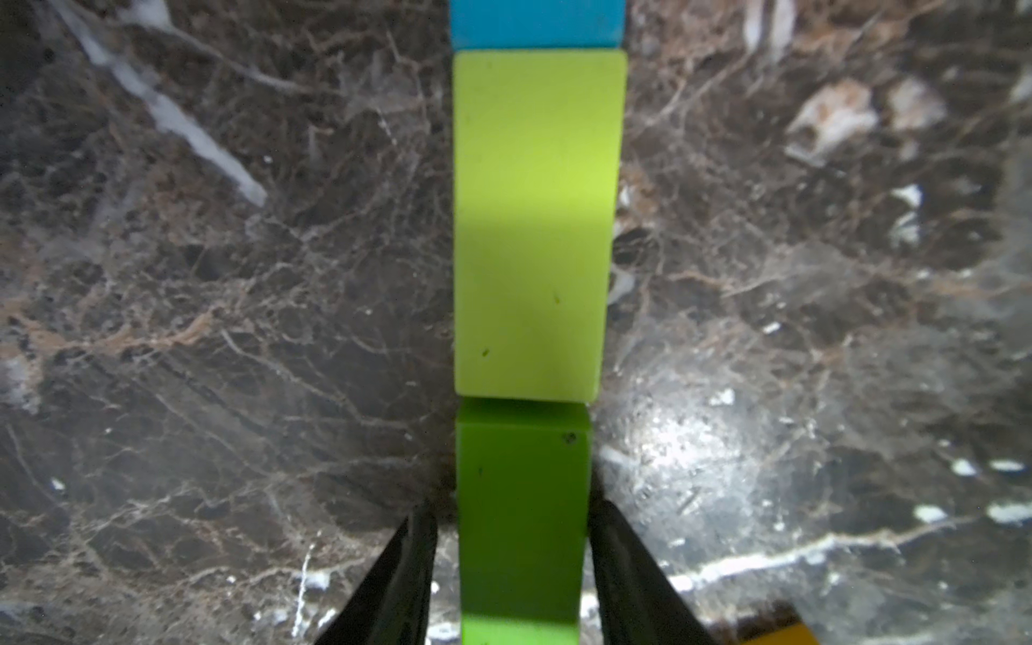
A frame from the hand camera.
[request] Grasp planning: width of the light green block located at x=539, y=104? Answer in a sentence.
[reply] To grasp the light green block located at x=539, y=104, the gripper must open about 2.9 cm.
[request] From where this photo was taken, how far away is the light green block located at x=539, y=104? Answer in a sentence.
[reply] The estimated depth of the light green block located at x=539, y=104 from the camera is 6.3 cm.
